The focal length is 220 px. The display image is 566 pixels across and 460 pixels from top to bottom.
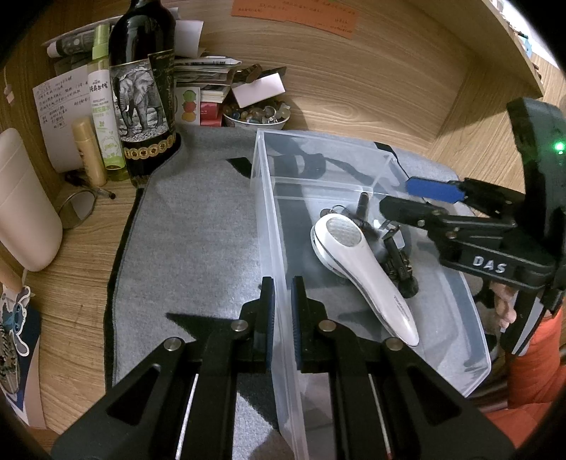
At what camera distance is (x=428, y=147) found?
1.516ft

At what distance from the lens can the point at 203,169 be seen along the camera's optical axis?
246mm

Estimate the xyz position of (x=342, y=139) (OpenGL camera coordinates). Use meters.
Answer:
(0.113, 0.170, -0.379)

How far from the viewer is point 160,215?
0.199 meters

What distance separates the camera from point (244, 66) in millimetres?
288

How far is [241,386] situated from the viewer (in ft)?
0.405

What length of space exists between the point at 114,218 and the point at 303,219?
0.221 m

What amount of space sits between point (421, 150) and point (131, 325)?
0.661 metres

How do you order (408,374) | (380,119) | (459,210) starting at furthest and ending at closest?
(380,119) → (459,210) → (408,374)

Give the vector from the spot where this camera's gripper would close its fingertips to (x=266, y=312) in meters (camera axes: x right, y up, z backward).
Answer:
(-0.007, -0.001, 0.043)

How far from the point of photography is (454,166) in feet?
1.288

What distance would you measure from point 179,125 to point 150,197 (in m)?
0.113

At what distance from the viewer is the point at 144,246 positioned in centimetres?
17.6

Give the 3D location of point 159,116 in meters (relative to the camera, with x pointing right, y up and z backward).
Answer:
(-0.124, 0.113, -0.171)

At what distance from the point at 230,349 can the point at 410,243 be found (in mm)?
260

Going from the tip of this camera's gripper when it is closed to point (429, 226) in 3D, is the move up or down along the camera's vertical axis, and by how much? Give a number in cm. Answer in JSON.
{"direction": "up", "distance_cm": 3.6}

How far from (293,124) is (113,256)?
373mm

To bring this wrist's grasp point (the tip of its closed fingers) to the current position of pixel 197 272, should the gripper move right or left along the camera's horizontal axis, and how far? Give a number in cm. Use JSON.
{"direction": "left", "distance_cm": 7.2}

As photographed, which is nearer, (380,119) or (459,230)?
(459,230)

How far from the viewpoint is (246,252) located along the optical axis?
196 mm

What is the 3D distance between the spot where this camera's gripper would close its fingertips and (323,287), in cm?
7.1

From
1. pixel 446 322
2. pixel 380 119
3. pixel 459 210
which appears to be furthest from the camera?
pixel 380 119

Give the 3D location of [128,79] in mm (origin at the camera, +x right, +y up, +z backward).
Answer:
(-137, 133, -120)

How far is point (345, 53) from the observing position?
11.11 inches

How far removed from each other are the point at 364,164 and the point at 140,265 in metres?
0.258

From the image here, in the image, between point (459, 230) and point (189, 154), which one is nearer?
point (459, 230)

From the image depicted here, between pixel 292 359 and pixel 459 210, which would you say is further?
pixel 459 210
